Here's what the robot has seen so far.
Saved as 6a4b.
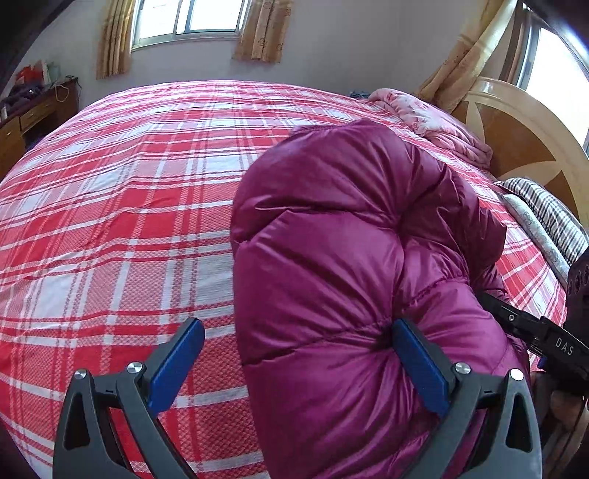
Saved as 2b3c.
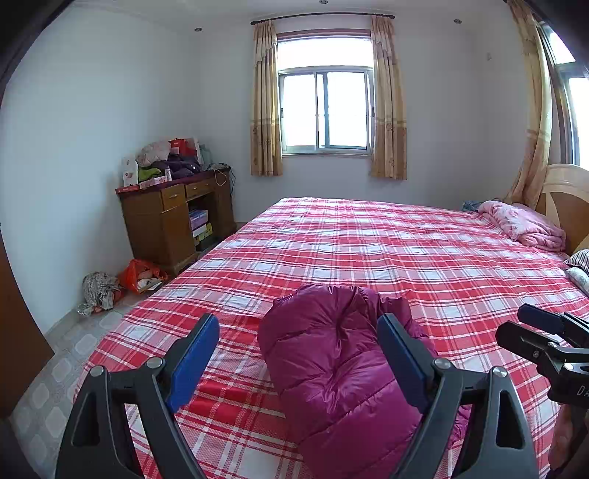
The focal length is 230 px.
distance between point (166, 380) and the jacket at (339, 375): 21.2 centimetres.
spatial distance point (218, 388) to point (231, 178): 244.7 centimetres.
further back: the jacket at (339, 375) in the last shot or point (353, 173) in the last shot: Point (353, 173) in the last shot.
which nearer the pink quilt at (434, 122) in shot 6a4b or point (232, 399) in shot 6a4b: Point (232, 399) in shot 6a4b.
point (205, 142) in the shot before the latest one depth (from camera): 28.8 centimetres.
